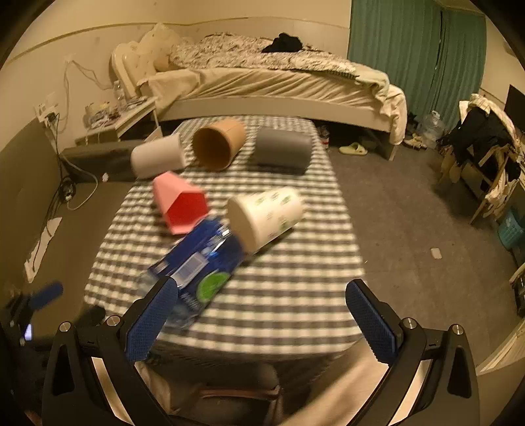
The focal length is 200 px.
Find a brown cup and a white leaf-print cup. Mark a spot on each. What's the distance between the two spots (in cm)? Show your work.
Brown cup: at (218, 144), depth ≈ 39.8 cm
White leaf-print cup: at (265, 220), depth ≈ 22.0 cm
Gap in the image plane ≈ 18.6 cm
Depth gap = 39.8 - 22.0 = 17.8 cm
Straight-line distance = sqrt(gap in the image plane^2 + depth gap^2) = sqrt(18.6^2 + 17.8^2) = 25.7 cm
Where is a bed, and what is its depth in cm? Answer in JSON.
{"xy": [279, 85], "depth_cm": 106.8}
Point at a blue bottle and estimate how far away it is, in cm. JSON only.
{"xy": [203, 265], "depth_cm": 17.7}
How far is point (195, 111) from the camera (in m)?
1.187
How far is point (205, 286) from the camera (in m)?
0.178
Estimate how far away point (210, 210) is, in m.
0.303
